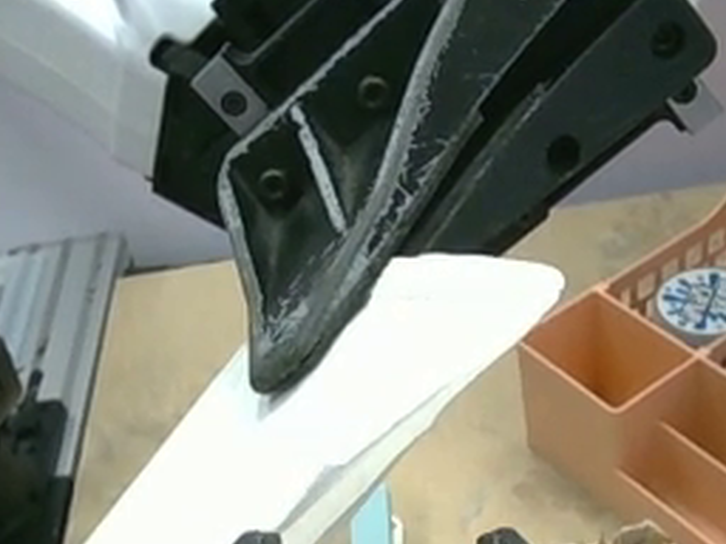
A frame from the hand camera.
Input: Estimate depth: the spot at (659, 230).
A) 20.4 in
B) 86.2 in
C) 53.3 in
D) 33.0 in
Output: D
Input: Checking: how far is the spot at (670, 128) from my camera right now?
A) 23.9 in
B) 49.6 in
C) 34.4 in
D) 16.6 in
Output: C
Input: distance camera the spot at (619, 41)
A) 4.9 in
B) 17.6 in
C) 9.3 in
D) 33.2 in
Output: C
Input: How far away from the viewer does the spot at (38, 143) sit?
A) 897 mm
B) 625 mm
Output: A
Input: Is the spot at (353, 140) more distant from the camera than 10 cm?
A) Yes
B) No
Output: A
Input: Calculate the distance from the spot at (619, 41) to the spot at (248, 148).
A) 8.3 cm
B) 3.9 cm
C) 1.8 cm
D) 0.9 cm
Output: A
